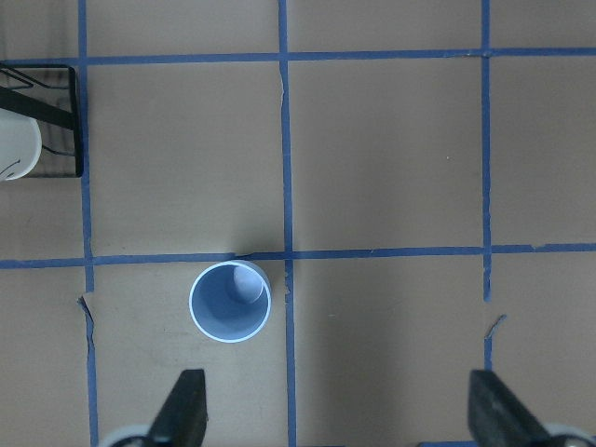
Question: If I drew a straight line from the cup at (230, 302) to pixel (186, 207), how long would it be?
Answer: 12.6 cm

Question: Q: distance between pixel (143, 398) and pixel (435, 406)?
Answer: 35.5 cm

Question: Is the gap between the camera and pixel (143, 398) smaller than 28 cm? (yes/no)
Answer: no

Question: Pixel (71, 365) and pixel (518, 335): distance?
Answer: 54.4 cm

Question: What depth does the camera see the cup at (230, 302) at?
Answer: 51.7 cm

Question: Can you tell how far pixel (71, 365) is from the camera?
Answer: 52.2 cm

